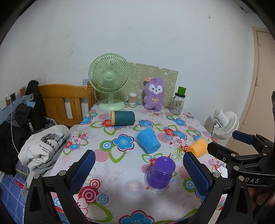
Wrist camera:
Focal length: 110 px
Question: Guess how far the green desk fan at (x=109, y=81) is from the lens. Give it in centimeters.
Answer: 48.3 centimeters

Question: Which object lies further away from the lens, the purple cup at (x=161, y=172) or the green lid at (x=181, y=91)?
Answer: the green lid

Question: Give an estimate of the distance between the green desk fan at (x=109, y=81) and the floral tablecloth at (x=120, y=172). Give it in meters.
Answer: 0.410 meters

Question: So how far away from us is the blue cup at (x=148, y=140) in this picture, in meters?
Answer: 0.347 meters

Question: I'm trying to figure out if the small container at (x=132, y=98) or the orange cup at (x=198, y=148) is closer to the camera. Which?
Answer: the orange cup

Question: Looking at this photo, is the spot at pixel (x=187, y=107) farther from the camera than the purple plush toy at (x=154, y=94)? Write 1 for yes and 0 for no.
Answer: 1

